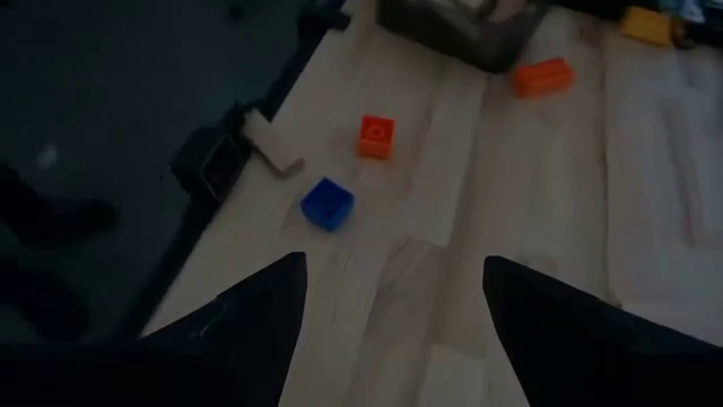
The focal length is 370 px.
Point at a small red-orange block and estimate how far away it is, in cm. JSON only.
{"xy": [377, 128], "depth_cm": 34.2}
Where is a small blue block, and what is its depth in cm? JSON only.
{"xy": [328, 202], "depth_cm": 29.7}
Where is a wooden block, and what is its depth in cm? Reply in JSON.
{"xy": [285, 159], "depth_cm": 32.6}
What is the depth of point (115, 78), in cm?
37.2
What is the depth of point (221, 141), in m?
0.281
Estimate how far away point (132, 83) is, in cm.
37.1
